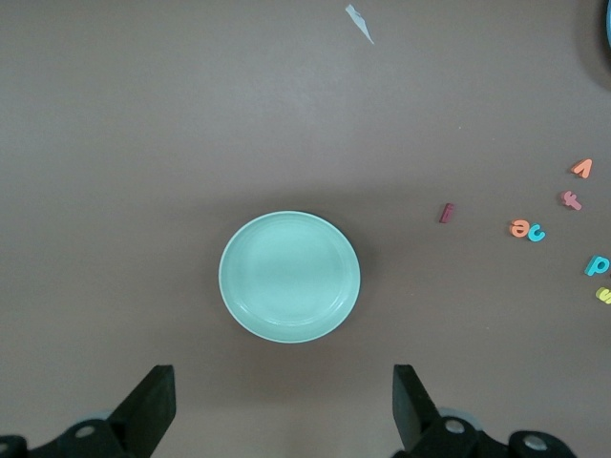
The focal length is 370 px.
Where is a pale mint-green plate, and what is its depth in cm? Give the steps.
Location: (289, 272)
Edge pixels: (219, 277), (359, 277)
Size in pixels = 359 - 219 = 140 px
Actual size ≈ 19.6 cm
Depth = focal length × actual size / size in pixels = 370 × 19.6 / 140 = 51.8 cm
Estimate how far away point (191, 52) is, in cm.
46.7
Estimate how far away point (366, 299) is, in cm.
55.2
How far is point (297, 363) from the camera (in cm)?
57.8
